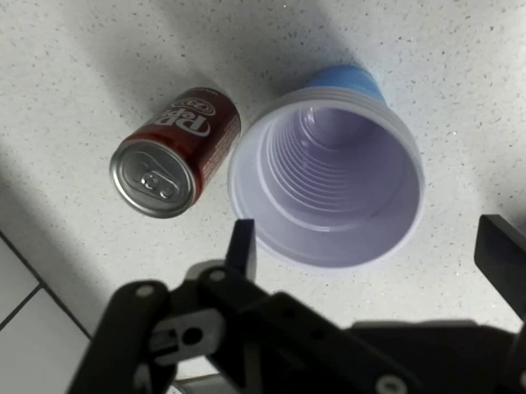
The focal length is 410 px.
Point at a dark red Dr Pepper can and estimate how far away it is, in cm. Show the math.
Location: (189, 141)
Edge pixels: (153, 119), (205, 184)
Span in the image = √((205 − 153)² + (184 − 119)²) = 83 px
Real span ≈ 5.4 cm
Distance = focal length × real span ÷ span in the image = 410 × 5.4 ÷ 83 = 26.7 cm
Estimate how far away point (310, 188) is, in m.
0.253
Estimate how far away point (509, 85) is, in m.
0.288
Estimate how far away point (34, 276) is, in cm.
48.0
